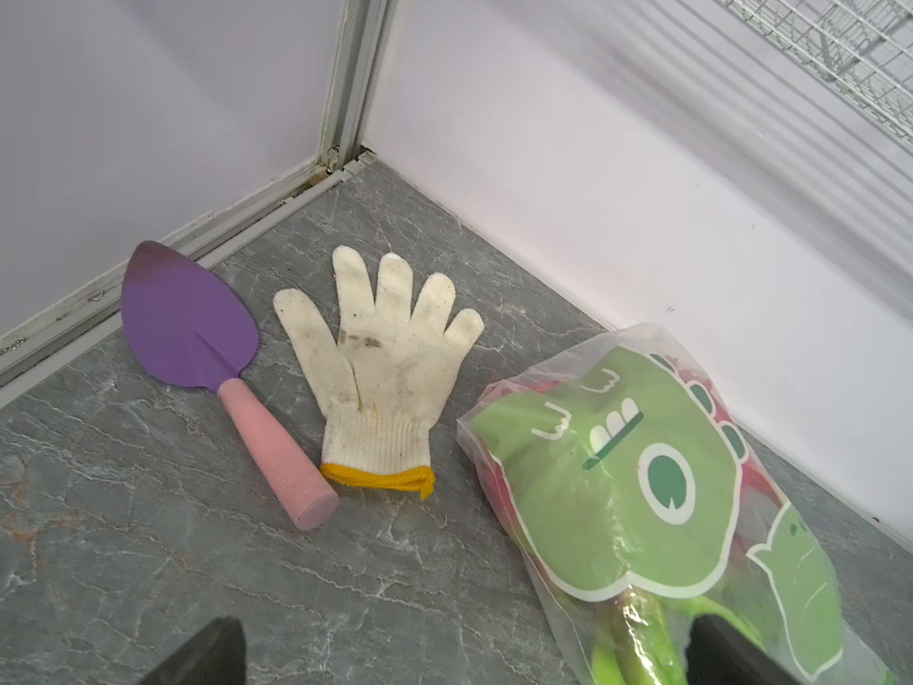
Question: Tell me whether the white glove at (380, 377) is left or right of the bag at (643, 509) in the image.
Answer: left

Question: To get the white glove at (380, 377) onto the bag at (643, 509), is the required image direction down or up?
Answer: down

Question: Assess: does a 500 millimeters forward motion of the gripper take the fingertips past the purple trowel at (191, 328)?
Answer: yes

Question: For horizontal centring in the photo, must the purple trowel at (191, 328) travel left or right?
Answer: right

